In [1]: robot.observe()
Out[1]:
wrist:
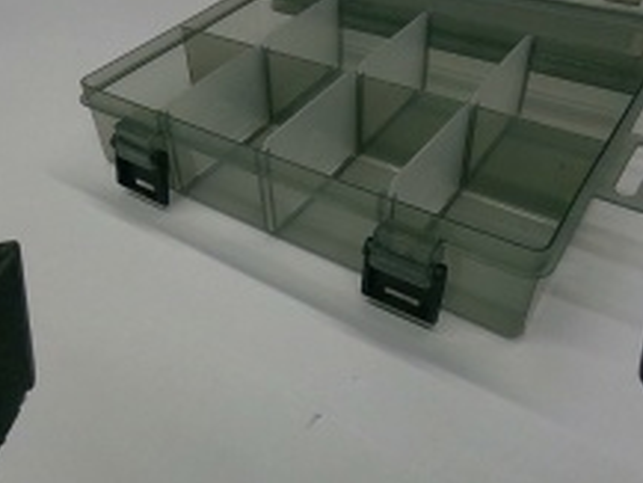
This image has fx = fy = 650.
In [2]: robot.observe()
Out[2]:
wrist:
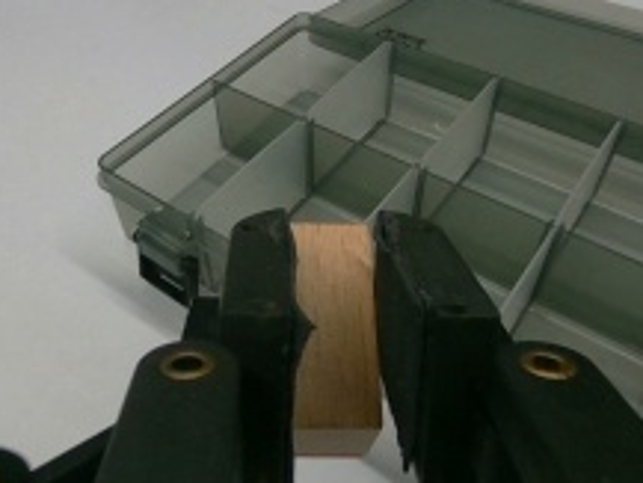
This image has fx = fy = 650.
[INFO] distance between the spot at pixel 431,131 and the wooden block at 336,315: 21.8 centimeters
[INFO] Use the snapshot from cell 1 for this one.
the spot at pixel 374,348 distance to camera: 21.2 centimeters
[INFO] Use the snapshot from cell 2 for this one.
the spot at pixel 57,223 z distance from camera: 26.4 centimeters
